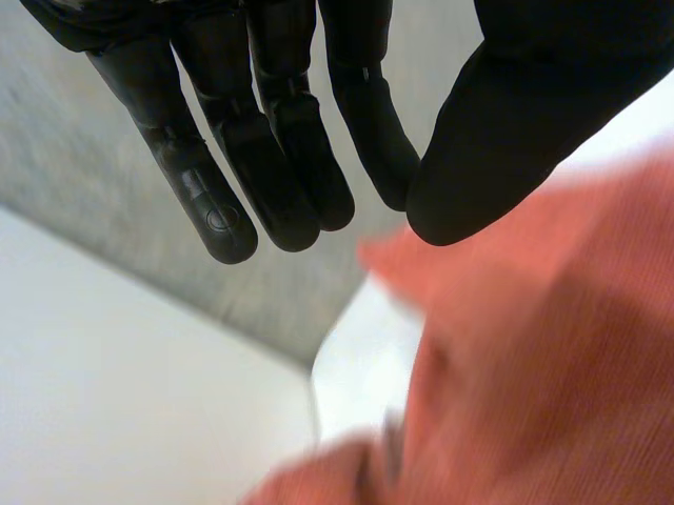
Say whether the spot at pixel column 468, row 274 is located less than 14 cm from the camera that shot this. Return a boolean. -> false
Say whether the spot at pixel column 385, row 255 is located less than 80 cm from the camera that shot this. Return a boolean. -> true
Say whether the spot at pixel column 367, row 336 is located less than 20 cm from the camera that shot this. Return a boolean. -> false
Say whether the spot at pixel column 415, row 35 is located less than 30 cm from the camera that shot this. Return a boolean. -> false
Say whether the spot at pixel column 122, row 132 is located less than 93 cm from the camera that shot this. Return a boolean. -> true
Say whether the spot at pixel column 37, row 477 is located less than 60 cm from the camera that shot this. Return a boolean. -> true
